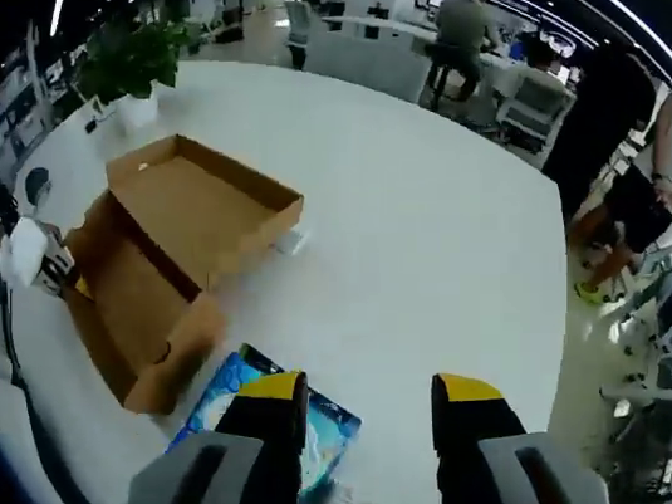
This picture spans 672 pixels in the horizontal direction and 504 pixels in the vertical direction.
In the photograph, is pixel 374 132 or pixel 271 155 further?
pixel 374 132

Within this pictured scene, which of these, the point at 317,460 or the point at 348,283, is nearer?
the point at 317,460

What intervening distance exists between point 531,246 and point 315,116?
1.863 ft

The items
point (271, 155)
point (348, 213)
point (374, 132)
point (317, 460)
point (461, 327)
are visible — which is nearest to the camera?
point (317, 460)

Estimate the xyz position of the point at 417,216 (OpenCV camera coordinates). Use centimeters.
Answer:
(13.6, -5.9, 42.7)

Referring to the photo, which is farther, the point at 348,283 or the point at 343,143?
the point at 343,143

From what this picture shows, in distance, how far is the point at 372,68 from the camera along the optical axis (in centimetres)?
72.6

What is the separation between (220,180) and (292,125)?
0.881 ft

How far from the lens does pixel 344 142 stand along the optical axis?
1.732ft

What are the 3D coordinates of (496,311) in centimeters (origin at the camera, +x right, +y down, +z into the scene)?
(24.1, 8.9, 34.0)

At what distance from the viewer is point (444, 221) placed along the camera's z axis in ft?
1.405

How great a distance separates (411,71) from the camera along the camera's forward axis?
2.193 ft

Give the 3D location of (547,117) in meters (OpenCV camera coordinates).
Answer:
(1.517, -1.007, 1.286)

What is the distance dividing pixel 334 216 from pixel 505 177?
46.0 centimetres

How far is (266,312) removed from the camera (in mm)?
316

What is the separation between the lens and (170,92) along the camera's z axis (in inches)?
27.13

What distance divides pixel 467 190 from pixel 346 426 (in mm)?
479

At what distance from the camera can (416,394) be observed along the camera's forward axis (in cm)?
27.1

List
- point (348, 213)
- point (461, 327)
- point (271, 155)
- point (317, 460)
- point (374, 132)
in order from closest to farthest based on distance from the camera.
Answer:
1. point (317, 460)
2. point (461, 327)
3. point (348, 213)
4. point (271, 155)
5. point (374, 132)

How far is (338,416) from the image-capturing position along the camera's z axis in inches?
9.33

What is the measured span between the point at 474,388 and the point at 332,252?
301mm

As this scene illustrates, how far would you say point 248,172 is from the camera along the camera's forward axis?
34.3 cm

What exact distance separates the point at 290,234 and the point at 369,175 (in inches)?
7.68
